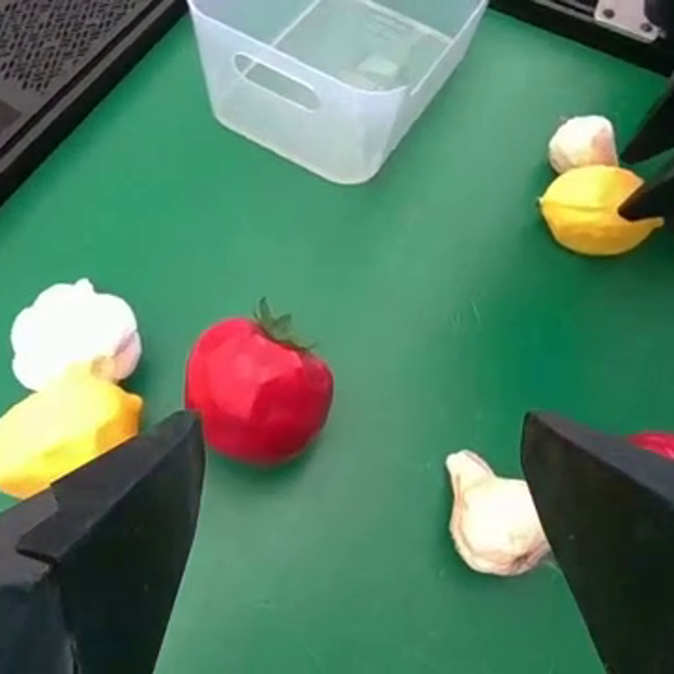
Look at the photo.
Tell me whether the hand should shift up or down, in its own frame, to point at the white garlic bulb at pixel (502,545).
down
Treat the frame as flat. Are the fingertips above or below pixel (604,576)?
above
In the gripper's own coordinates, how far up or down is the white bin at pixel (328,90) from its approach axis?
up by 0.072 m
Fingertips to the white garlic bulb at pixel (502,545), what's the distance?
0.182 m
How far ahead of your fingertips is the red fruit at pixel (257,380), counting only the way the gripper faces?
0.140 m
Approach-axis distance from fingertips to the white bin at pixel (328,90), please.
0.257 m
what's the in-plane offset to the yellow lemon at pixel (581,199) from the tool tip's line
right by 0.151 m / up by 0.014 m
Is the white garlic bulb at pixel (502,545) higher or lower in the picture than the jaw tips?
lower
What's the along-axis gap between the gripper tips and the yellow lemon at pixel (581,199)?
0.272 m
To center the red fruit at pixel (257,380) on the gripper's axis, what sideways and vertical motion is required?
left by 0.033 m / down by 0.047 m
